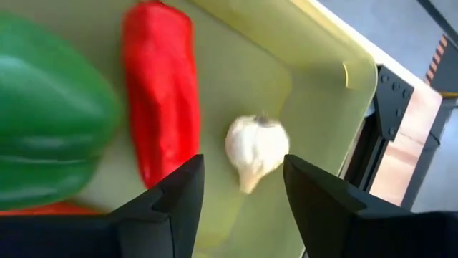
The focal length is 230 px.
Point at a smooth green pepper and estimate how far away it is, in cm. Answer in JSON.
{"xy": [50, 122], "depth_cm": 8.0}
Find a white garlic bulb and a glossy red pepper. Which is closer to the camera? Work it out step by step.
White garlic bulb: pixel (257, 150), depth ~ 17.0 cm
Glossy red pepper: pixel (159, 86), depth ~ 12.5 cm
Comparison: 12.5 < 17.0
Closer: glossy red pepper
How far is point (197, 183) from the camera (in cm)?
8.7
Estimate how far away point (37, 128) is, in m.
0.079
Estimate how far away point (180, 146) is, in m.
0.140
